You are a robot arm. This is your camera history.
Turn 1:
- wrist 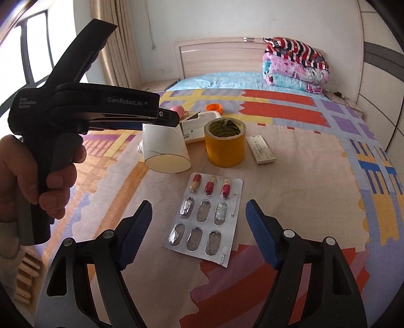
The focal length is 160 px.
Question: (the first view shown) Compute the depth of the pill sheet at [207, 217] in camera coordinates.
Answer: 14.1 cm

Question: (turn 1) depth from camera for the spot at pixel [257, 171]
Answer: 17.0 cm

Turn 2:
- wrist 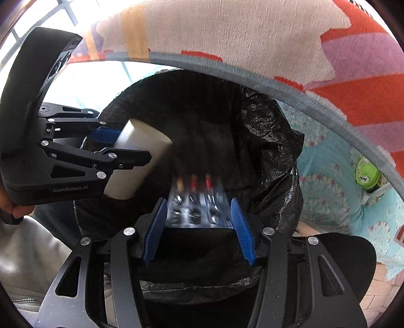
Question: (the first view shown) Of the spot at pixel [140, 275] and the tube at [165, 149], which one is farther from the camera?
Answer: The tube at [165, 149]

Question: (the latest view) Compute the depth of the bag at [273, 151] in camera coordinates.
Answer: 11.3 cm

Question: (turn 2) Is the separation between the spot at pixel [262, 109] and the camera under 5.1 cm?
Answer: No

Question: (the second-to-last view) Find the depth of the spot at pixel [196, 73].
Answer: 169.5 cm

